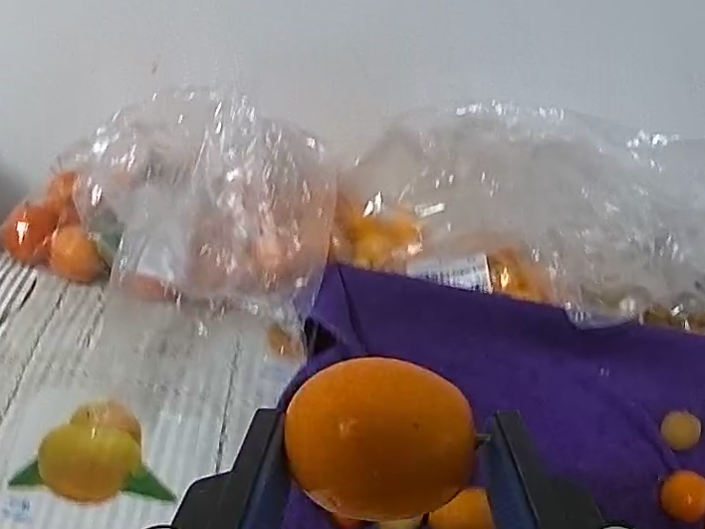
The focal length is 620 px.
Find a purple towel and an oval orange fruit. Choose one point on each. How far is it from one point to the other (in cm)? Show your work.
Purple towel: pixel (592, 391), depth: about 39.9 cm
Oval orange fruit: pixel (376, 431), depth: about 10.6 cm
Difference across the image: about 15.2 cm
Depth difference = 39.9 - 10.6 = 29.3 cm
Distance = sqrt(difference across the image^2 + depth difference^2) = sqrt(15.2^2 + 29.3^2) = 33.0 cm
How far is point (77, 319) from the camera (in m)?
0.35
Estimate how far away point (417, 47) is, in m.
0.42
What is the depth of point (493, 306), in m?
0.41
